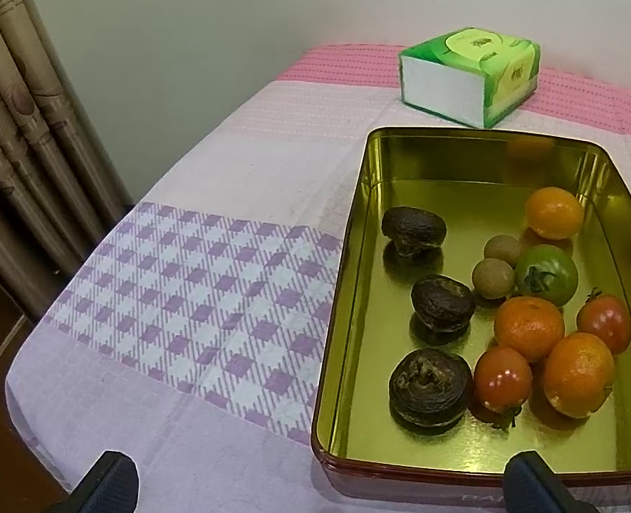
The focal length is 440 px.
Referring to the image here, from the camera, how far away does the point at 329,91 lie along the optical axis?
48.2cm

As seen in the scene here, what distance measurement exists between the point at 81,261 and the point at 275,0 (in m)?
0.824

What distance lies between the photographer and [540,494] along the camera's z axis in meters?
0.076

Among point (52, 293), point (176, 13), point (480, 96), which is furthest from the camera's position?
point (52, 293)

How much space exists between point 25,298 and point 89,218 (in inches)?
10.47

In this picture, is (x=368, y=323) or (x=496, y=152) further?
(x=496, y=152)

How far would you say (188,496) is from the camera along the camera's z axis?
0.625 ft

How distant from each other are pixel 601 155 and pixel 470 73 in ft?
0.468

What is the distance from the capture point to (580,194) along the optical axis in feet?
0.971

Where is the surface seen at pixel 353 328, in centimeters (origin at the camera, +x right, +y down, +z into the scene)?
(2.1, 4.0, 24.2)

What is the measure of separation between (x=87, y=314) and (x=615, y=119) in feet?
1.788

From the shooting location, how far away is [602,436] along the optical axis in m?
0.175

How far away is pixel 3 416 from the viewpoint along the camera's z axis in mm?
872

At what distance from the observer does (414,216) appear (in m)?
0.259

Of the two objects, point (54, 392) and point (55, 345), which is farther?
point (55, 345)

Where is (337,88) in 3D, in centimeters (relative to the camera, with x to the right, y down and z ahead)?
(2.5, -19.6, 48.4)

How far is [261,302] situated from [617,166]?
332mm

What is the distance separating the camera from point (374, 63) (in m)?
0.530

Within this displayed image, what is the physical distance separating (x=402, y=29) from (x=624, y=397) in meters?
0.539

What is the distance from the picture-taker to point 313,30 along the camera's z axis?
0.609 metres

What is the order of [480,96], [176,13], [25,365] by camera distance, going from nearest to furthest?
[25,365] → [480,96] → [176,13]

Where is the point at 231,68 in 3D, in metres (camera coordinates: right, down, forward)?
(-0.147, -0.338, 0.719)

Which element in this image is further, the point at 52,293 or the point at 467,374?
the point at 52,293
